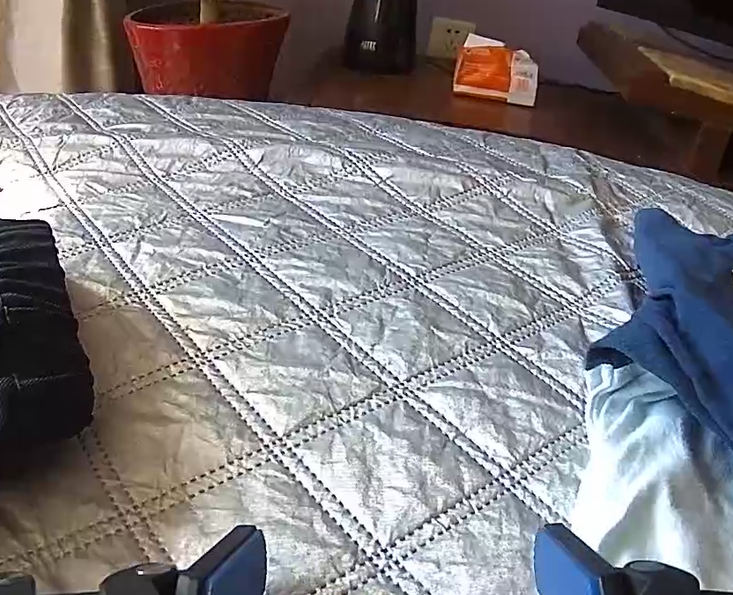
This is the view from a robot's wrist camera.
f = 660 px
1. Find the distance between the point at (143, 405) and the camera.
About 8.3 inches.
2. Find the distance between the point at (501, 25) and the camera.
About 48.0 inches.
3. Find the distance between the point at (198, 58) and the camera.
About 34.4 inches.
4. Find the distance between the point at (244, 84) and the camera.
About 36.7 inches.
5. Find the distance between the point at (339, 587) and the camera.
About 6.4 inches.
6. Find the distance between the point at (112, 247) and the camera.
About 11.5 inches.
